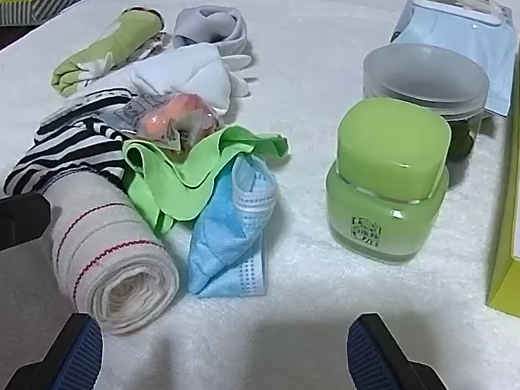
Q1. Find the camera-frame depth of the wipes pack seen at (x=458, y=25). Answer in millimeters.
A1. approximately 241 mm

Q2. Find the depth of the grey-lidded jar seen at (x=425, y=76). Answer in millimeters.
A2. approximately 207 mm

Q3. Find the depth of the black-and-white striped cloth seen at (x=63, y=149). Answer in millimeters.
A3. approximately 224 mm

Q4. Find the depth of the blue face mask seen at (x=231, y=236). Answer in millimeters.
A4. approximately 175 mm

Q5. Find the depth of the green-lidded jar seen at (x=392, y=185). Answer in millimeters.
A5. approximately 168 mm

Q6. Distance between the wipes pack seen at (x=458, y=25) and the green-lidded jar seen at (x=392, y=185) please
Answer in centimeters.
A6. approximately 15.4 cm

